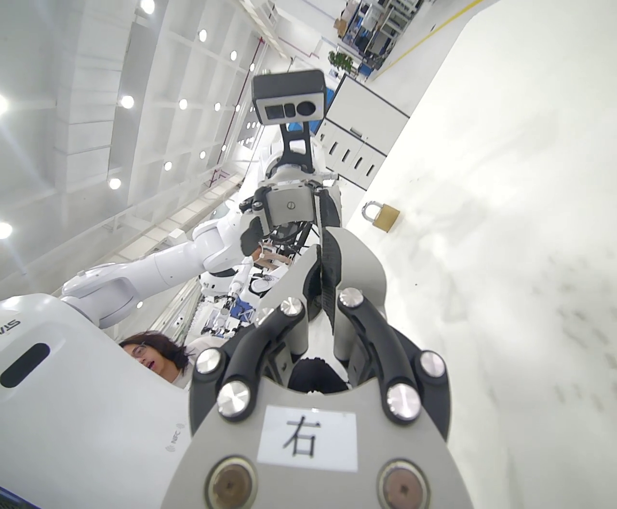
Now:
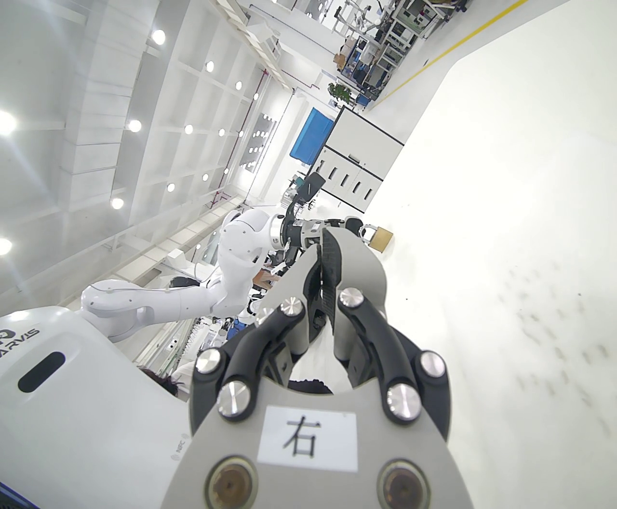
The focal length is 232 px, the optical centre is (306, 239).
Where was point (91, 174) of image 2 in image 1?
[86, 155]
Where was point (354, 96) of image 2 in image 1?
[355, 65]
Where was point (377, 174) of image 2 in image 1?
[380, 149]
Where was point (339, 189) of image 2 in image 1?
[340, 165]
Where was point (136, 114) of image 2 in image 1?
[128, 89]
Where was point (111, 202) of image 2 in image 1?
[108, 182]
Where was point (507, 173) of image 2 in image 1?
[540, 139]
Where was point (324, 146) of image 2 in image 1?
[324, 119]
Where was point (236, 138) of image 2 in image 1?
[233, 113]
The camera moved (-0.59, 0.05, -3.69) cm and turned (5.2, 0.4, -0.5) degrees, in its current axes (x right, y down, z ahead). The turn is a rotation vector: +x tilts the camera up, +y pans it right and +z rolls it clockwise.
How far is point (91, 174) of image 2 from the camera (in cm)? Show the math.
In image 1: (86, 155)
Lens distortion: too large to triangulate
Estimated depth: about 312.4 cm
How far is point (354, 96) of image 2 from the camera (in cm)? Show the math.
In image 1: (355, 65)
Lens distortion: small
Without the rotation = (355, 65) rotated by (-5.2, -0.4, 0.5) degrees = (352, 96)
Disparity in x = 352 - 354 = -2 px, too small to triangulate
Estimated depth: about 588.6 cm
